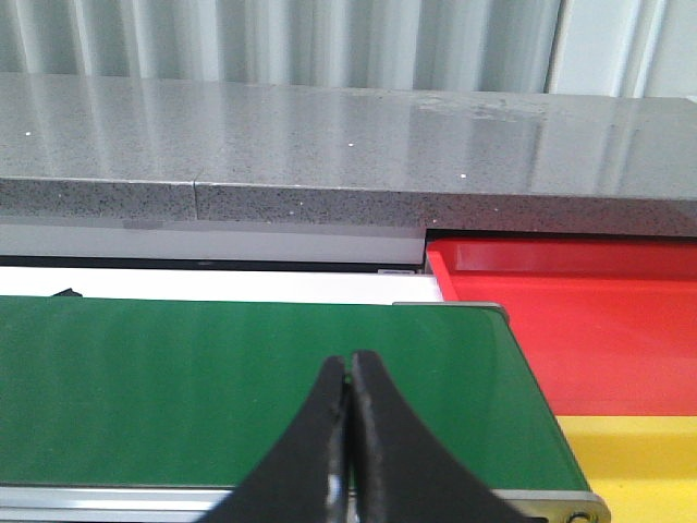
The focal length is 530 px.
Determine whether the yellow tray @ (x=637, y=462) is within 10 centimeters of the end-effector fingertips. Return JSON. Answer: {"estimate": false}
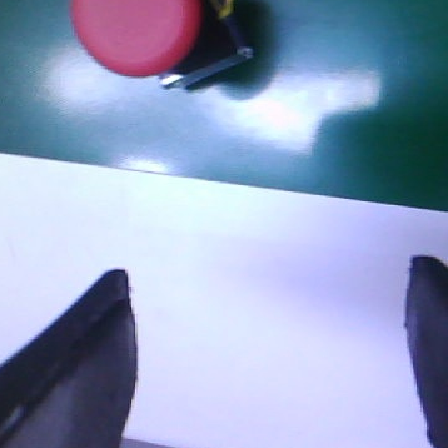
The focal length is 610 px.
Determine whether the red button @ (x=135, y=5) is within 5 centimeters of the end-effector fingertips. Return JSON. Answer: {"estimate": false}
